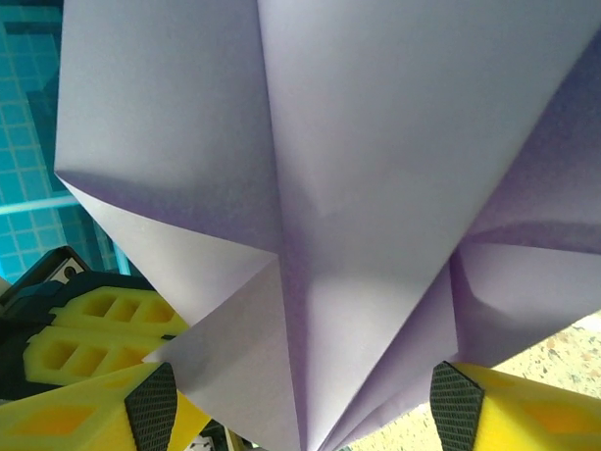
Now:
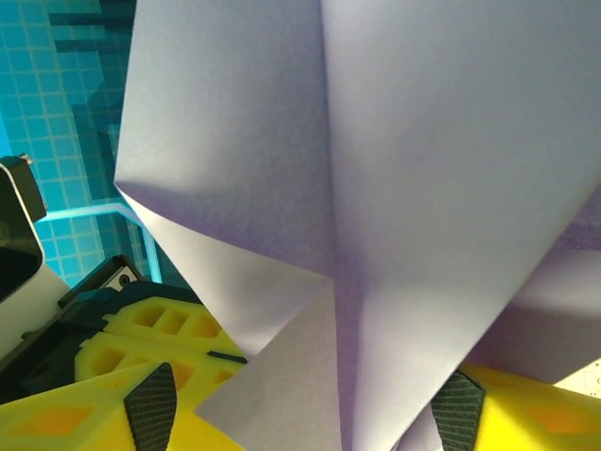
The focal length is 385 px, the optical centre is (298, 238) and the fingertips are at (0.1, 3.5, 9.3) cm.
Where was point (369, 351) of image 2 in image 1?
[315, 324]
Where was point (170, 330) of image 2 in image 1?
[122, 318]
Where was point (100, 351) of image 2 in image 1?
[50, 345]
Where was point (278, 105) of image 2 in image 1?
[217, 92]
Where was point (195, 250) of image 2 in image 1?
[143, 234]
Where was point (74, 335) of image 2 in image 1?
[19, 332]
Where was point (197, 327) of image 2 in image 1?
[150, 313]
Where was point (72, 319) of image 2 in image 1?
[15, 315]
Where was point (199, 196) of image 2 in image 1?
[143, 183]
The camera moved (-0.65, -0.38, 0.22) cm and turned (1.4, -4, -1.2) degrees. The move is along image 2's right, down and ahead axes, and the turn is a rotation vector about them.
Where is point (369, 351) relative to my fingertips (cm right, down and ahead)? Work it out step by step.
In image 1: (315, 324)
Lens distortion: small
Corrected for the turn = (315, 324) rotated by (-1.4, 4, 1.2) degrees = (340, 335)
Disparity in x = 340 - 369 = -29 px
Pixels from centre = 340 - 298 = 42 px
Depth = (focal length * move right - pixels from centre * move ahead) / disparity = (385 * (-0.65) - 42 * 0.22) / (-29) = (-250.25 - 9.24) / (-29) = -259.49 / (-29) = 8.9 cm
Right of the camera = (x - centre x) * depth / focal length = (369 - 298) * 8.9 / 385 = 1.6 cm
Down from the camera = (y - centre y) * depth / focal length = (351 - 238) * 8.9 / 385 = 2.6 cm
From the fingertips = (right, down, depth) - fingertips = (1.6, 2.6, 8.9) - (0.1, 3.5, 9.3) = (1.5, -0.9, -0.4) cm
Between the fingers? yes
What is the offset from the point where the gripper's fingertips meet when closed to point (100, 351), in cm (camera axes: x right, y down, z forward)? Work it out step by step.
In image 1: (50, 345)
Lens distortion: small
Corrected for the turn = (50, 345) rotated by (-1.4, 4, 1.2) degrees = (83, 346)
Disparity in x = 83 - 100 = -17 px
Pixels from centre = 83 - 298 = -215 px
Depth = (focal length * move right - pixels from centre * move ahead) / disparity = (385 * (-0.65) - (-215) * 0.22) / (-17) = (-250.25 - (-47.3)) / (-17) = -202.95 / (-17) = 11.9 cm
Right of the camera = (x - centre x) * depth / focal length = (100 - 298) * 11.9 / 385 = -6.1 cm
Down from the camera = (y - centre y) * depth / focal length = (351 - 238) * 11.9 / 385 = 3.5 cm
From the fingertips = (right, down, depth) - fingertips = (-6.1, 3.5, 11.9) - (0.1, 3.5, 9.3) = (-6.2, 0.0, 2.6) cm
Between the fingers? no
